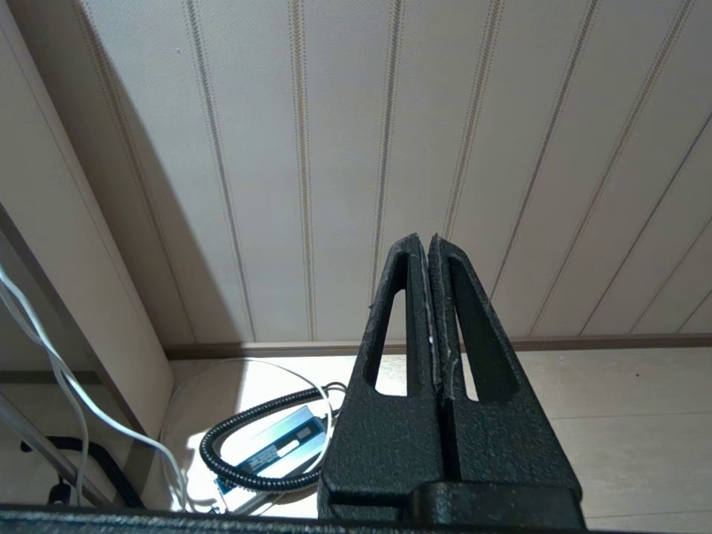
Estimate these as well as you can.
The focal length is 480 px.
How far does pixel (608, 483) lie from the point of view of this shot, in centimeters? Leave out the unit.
96.7
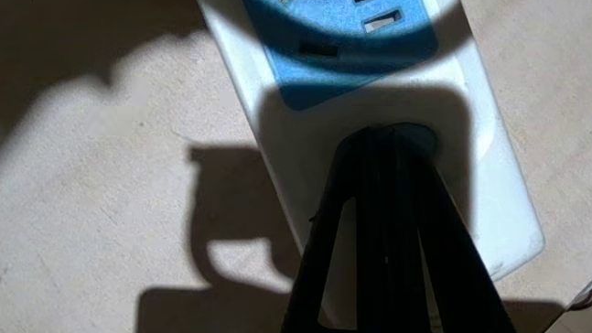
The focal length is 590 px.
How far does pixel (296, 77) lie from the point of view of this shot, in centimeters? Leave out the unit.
12.3
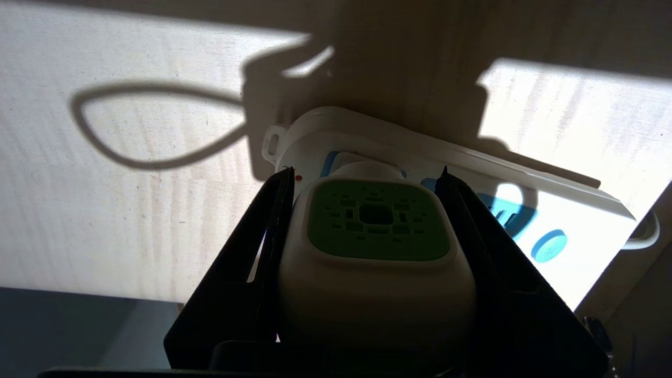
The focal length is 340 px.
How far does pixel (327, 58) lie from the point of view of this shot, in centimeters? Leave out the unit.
15.9
